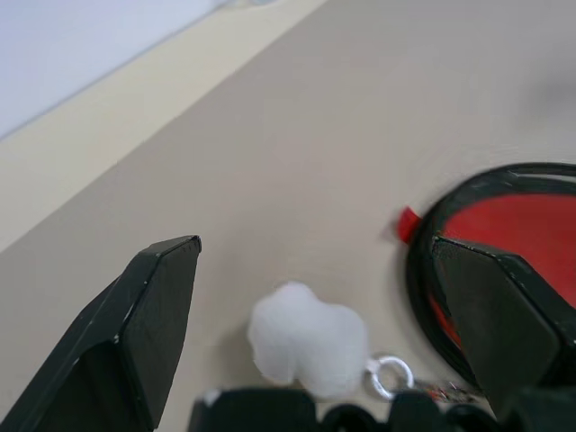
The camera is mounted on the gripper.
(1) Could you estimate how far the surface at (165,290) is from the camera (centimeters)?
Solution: The camera is 7.5cm from the surface at (165,290).
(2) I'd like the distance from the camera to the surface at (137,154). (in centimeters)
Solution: Roughly 37.7cm.
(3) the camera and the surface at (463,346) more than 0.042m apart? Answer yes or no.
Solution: Yes
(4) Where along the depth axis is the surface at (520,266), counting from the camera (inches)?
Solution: The surface at (520,266) sits about 2.9in away.
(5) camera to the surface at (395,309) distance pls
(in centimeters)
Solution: Roughly 20.6cm.
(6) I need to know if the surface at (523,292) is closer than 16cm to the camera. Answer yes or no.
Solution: Yes
